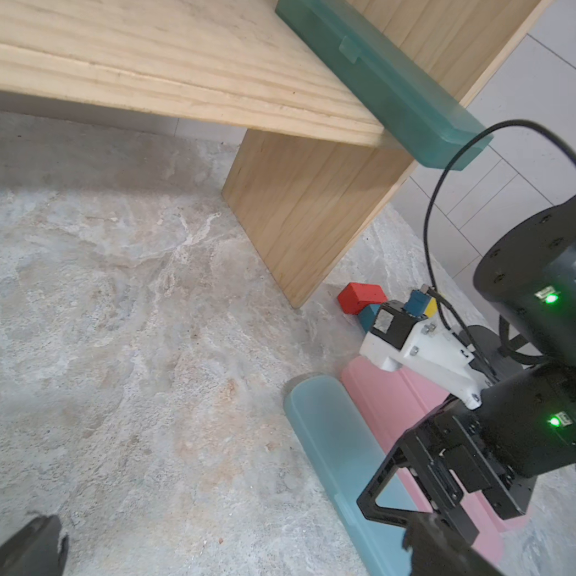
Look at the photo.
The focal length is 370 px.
Is the red block at (359, 294) right of the gripper or left of it? Answer: right
Give me the depth of the red block at (359, 294). I need it in centimeters. Number only. Answer: 47.5
